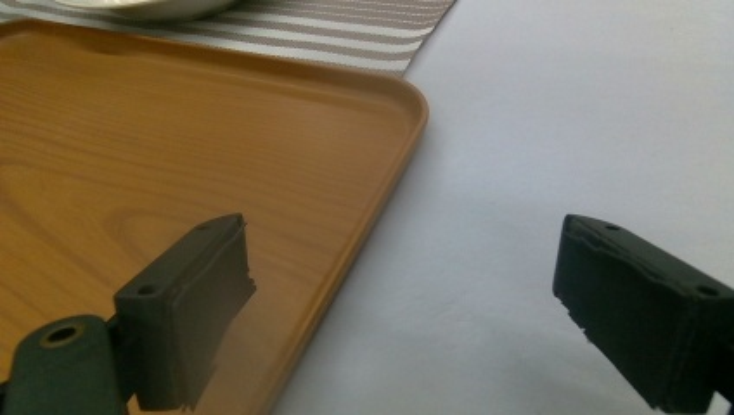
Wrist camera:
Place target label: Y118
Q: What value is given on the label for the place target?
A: Y118
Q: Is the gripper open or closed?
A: Open
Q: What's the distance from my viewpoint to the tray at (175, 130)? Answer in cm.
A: The camera is 20.4 centimeters from the tray at (175, 130).
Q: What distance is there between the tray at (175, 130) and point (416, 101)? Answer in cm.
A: About 13.0 centimeters apart.
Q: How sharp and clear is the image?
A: The image is somewhat soft and grainy, but the main objects are easy to make out.
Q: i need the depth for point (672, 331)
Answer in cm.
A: Around 6.5 centimeters.
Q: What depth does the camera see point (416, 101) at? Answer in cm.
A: Roughly 19.1 centimeters.
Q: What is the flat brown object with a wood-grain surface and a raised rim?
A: A tray
